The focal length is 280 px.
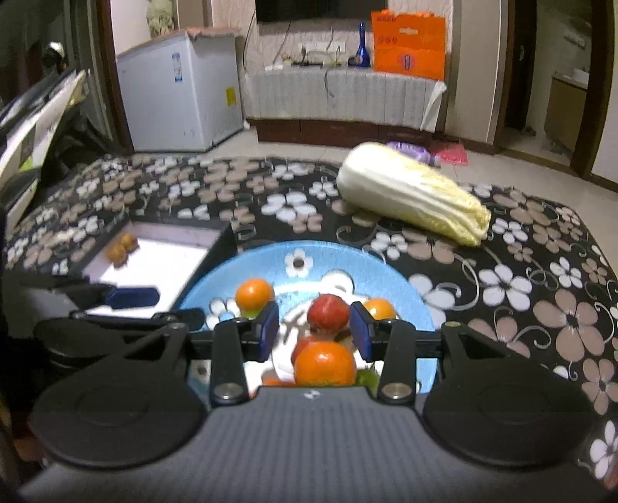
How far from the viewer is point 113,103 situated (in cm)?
169.9

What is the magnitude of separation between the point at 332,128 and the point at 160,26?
5.903 ft

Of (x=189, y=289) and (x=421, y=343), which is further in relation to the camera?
(x=189, y=289)

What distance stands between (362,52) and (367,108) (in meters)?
0.437

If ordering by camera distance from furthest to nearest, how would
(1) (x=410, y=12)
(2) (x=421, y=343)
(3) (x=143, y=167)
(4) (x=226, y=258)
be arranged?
(1) (x=410, y=12)
(3) (x=143, y=167)
(4) (x=226, y=258)
(2) (x=421, y=343)

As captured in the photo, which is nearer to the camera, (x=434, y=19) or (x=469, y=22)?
(x=434, y=19)

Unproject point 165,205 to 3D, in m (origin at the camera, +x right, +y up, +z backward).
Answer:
(-0.245, 0.054, -0.426)

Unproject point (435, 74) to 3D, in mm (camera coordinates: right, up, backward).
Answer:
(671, 904, -1297)

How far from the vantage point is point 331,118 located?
5.445ft

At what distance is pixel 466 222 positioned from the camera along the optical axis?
0.998ft

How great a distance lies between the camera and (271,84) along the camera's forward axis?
1.622 m

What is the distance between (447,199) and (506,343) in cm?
17.5

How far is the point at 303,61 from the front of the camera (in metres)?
1.784

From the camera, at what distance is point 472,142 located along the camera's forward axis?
1777 mm

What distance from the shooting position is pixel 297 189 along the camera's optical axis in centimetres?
44.1

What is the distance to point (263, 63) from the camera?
1917 mm

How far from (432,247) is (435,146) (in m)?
1.657

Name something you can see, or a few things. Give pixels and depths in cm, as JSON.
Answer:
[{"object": "white freezer", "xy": [182, 101], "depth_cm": 161.8}, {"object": "floral tablecloth", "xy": [522, 290], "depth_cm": 25.6}, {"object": "black-rimmed white tray", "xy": [162, 259], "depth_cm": 31.5}, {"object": "blue flowered plate", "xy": [410, 294], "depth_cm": 22.6}, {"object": "orange bag", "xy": [410, 45], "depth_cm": 124.2}, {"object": "napa cabbage", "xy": [413, 194], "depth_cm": 32.1}]
